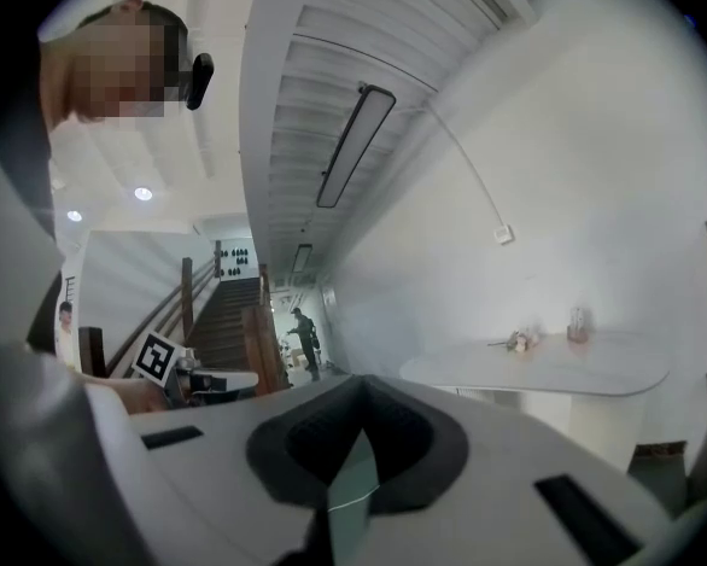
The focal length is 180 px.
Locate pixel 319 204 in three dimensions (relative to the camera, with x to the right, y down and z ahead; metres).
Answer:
(-0.354, -0.801, 1.760)

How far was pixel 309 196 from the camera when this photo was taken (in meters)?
2.12

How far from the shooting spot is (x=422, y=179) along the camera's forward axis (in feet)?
4.39

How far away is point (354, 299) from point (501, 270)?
2188 millimetres

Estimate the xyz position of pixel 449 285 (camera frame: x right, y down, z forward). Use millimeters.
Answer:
(712, 17, 1248)

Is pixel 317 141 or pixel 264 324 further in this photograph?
pixel 317 141

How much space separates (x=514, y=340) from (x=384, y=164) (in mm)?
1973

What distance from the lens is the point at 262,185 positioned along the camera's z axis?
58.11 inches

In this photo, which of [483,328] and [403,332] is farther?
[403,332]

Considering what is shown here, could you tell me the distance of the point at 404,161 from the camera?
58.56 inches

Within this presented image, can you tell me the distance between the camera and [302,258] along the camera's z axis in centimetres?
316.7

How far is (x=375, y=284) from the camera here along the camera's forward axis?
2219mm

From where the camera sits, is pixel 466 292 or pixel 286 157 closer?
pixel 466 292

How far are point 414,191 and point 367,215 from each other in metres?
0.86

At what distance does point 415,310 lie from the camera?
63.30 inches

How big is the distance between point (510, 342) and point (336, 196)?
1.79 meters

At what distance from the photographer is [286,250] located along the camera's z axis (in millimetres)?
3471
